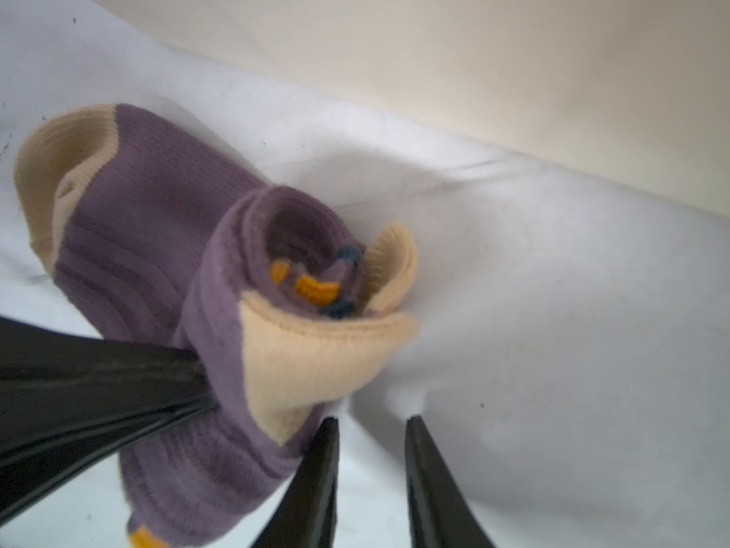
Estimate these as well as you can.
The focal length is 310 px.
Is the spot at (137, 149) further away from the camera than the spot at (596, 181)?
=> Yes
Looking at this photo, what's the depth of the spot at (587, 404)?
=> 8.6 cm
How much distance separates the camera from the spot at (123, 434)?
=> 8.0 cm
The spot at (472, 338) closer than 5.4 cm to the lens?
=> No
